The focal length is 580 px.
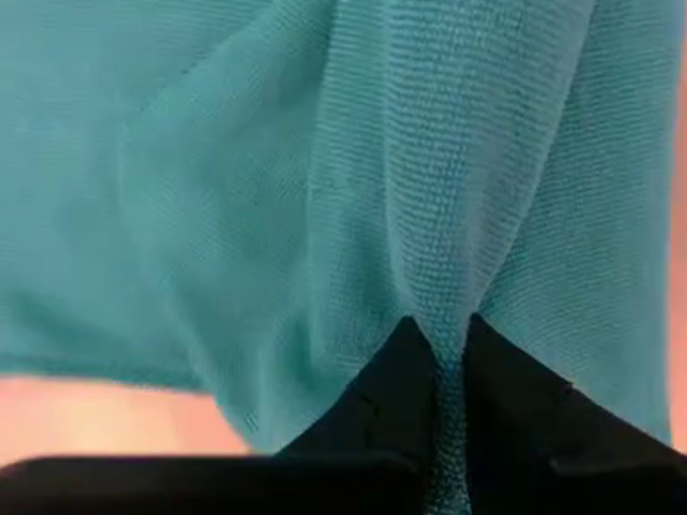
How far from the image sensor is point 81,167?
5.49 inches

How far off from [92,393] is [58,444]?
0.018m

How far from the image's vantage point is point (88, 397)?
157mm

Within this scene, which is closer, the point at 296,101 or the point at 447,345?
the point at 447,345

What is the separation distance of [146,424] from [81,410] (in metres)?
0.017

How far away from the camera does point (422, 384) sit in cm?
7.6

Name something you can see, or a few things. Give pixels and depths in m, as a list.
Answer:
- towel [174,133]: 0.131 m

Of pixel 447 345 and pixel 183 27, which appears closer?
pixel 447 345

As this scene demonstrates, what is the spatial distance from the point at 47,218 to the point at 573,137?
122 mm

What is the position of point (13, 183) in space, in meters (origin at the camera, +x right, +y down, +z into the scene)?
(-0.077, -0.017, 0.143)

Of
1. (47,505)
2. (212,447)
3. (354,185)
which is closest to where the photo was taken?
(47,505)

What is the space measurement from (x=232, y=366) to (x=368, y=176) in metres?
0.058

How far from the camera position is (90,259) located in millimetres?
144

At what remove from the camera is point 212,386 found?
14.1cm

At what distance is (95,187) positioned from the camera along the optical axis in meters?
0.140

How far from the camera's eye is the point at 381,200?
0.112 m

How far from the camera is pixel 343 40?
0.115 metres

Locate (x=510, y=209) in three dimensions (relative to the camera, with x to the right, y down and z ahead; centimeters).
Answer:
(3.2, -0.9, 10.9)
